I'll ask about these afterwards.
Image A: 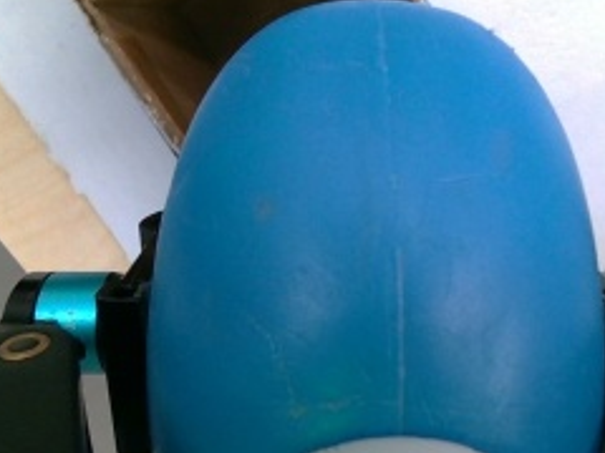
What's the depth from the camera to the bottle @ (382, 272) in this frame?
About 6.6 cm.

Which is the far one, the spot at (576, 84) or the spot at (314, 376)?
The spot at (576, 84).

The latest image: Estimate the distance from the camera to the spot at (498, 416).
About 6.3 cm.

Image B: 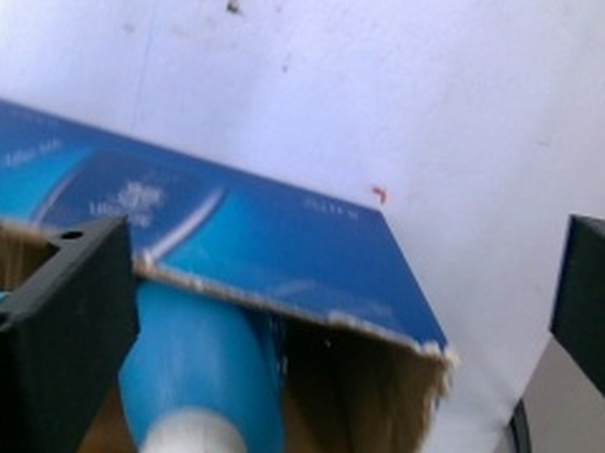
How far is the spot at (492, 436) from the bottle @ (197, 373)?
About 29.9 cm.

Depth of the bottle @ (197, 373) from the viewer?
About 18.0 cm.

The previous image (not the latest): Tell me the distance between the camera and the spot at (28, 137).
About 34.8 cm.

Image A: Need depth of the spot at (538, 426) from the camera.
About 6.5 cm.

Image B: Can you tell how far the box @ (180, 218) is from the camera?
About 21.6 cm.

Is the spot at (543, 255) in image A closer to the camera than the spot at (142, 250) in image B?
Yes.

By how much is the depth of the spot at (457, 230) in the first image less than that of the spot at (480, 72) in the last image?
24.7 cm.

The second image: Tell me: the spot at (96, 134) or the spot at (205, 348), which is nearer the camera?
The spot at (205, 348).

